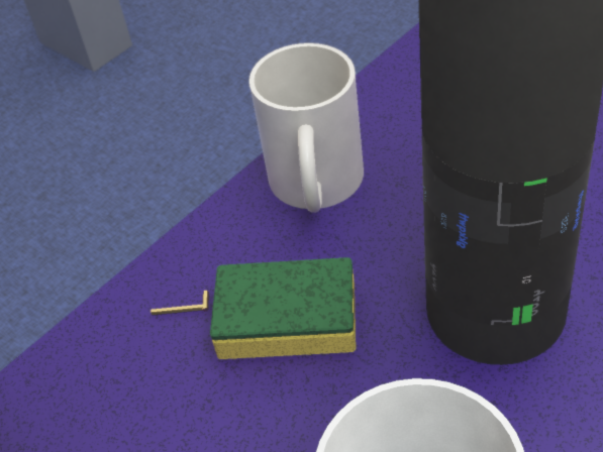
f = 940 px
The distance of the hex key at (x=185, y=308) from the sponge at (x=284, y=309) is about 0.08 m.
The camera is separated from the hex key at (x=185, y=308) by 0.61 m.
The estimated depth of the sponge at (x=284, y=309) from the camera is 0.57 m.
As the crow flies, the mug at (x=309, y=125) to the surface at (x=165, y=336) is 0.16 m.
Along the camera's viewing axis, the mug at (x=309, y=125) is 0.61 m out.
